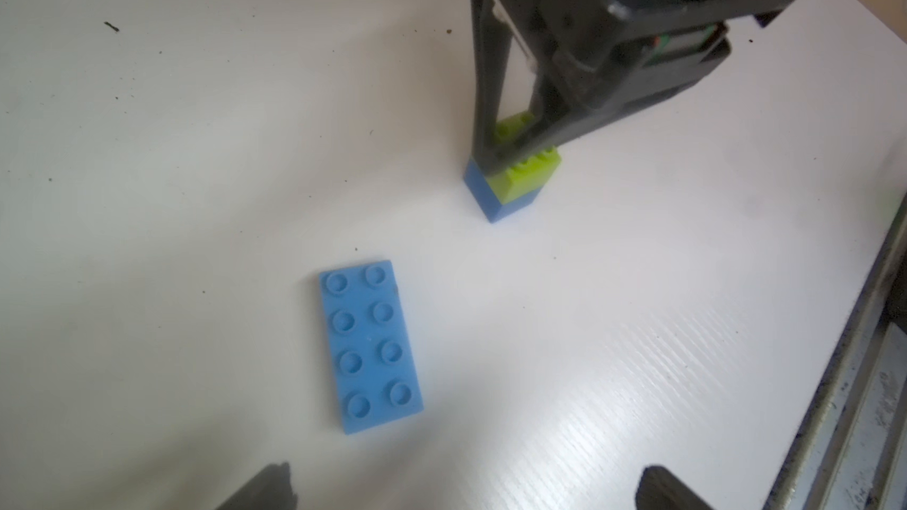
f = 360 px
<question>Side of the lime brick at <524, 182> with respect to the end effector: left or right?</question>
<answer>Hmm, right.</answer>
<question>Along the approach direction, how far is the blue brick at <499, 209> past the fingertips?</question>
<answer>123 mm in the pointing direction.</answer>
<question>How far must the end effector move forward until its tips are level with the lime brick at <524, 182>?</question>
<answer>About 120 mm.</answer>
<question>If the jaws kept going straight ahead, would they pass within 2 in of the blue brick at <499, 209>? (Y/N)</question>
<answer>Y.</answer>
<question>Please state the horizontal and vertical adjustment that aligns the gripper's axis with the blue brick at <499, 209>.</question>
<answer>You'd move 18 mm to the right and 35 mm up.</answer>
